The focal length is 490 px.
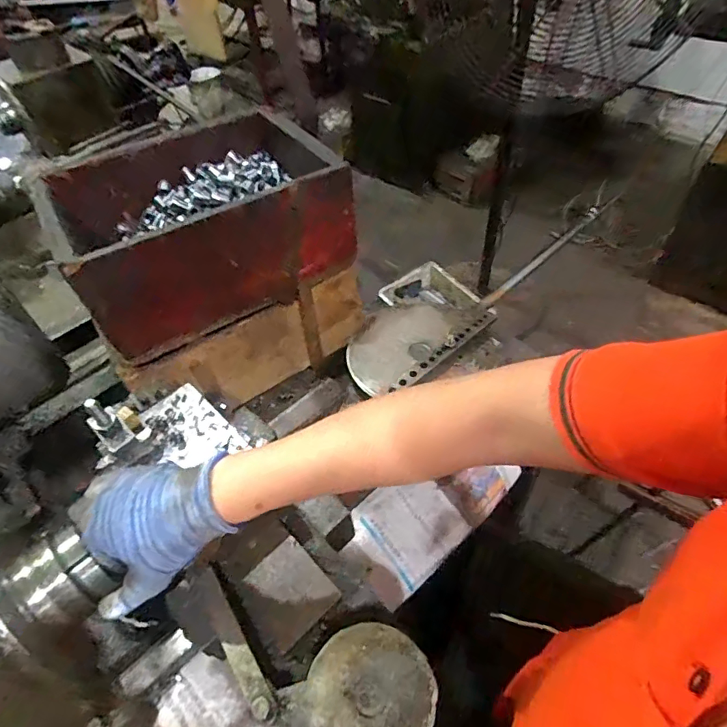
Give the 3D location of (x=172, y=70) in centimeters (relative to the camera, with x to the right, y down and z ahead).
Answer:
(-47.8, -73.2, 122.5)

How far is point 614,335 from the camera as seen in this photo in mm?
2020

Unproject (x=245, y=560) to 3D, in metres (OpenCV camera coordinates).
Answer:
(-0.113, 0.187, 0.465)

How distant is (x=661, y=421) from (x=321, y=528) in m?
0.338

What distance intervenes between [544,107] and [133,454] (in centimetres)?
239.6

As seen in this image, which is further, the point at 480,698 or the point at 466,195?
the point at 466,195

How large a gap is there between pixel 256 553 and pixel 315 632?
0.092m

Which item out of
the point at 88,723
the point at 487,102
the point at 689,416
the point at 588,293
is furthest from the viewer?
the point at 487,102

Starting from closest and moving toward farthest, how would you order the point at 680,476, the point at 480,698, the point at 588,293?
1. the point at 680,476
2. the point at 480,698
3. the point at 588,293

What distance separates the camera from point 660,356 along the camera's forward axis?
279mm

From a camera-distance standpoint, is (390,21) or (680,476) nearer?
(680,476)

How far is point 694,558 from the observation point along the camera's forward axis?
10.27 inches

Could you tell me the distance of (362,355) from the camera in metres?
0.638

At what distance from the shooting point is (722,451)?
0.811 ft

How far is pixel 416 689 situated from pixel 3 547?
43.9 cm

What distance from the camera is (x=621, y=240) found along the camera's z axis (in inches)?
80.18

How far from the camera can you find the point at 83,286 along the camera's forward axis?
0.539 m

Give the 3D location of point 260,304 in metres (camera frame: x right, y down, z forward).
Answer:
(-0.142, -0.081, 0.676)

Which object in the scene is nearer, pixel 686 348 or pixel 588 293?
pixel 686 348

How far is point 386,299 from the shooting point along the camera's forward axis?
87.1 centimetres

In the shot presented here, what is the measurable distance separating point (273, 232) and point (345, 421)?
0.337m

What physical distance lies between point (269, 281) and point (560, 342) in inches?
62.83

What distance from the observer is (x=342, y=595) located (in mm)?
435
